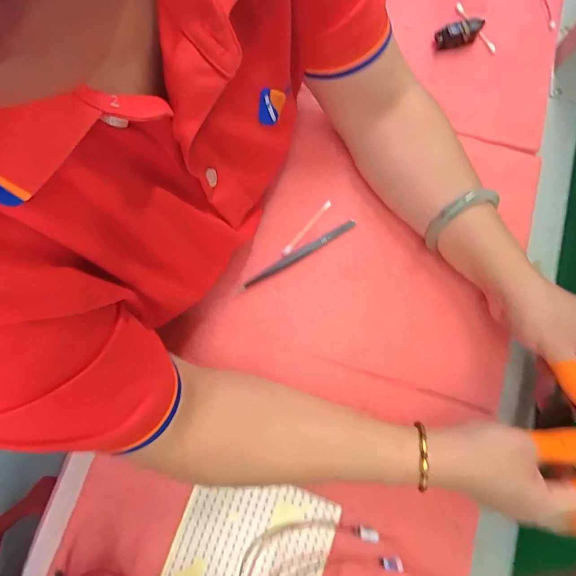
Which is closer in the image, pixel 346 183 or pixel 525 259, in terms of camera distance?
pixel 525 259

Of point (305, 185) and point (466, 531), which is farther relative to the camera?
point (305, 185)

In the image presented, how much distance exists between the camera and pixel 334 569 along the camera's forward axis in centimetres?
30.2

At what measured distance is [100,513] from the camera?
30.9 cm

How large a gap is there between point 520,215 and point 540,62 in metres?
0.185

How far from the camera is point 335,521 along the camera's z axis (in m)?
0.307

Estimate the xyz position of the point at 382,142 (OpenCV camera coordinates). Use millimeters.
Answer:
(86, -132, 328)

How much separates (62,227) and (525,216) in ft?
1.331

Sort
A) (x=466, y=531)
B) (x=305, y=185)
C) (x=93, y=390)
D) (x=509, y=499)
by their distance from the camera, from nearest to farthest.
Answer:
(x=93, y=390)
(x=509, y=499)
(x=466, y=531)
(x=305, y=185)

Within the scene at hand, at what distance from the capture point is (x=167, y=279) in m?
0.243

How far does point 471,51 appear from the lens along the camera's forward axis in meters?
0.412

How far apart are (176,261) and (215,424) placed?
0.116 meters

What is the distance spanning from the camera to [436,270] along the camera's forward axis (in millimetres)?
359

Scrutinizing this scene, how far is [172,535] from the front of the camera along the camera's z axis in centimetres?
30.5

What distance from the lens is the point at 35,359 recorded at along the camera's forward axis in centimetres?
16.4

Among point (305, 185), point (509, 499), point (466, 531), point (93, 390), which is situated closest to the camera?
point (93, 390)

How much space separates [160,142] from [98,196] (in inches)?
2.02

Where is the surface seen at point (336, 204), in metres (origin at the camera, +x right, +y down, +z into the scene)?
(0.050, -0.085, 0.369)

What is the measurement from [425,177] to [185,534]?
37.0cm

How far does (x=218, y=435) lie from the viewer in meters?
0.249

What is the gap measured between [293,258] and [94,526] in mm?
291

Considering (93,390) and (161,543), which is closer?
(93,390)

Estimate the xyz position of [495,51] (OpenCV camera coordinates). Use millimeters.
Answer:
(233, -265, 404)
